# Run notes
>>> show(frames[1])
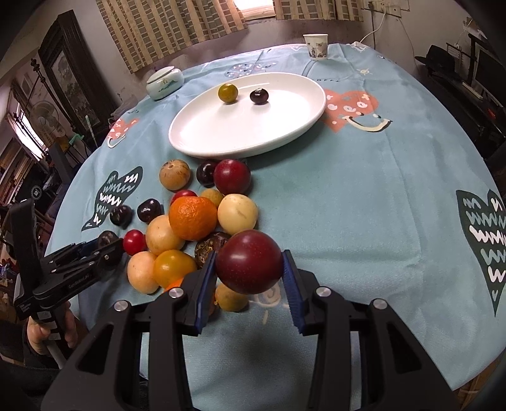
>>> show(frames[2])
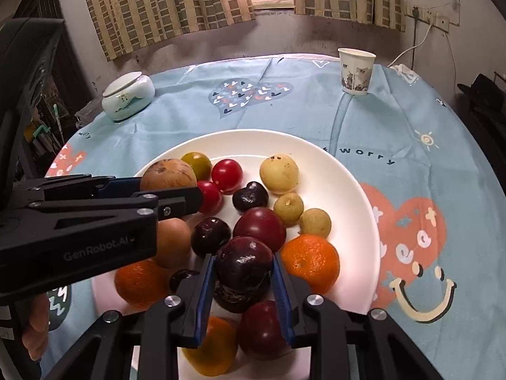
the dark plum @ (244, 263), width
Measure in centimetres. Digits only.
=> 2.9
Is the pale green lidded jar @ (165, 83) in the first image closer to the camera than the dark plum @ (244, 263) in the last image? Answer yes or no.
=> no
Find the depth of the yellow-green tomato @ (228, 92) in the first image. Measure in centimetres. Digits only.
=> 31.7
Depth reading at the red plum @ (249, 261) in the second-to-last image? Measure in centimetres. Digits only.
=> 10.2
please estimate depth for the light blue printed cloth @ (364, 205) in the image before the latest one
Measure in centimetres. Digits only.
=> 16.9
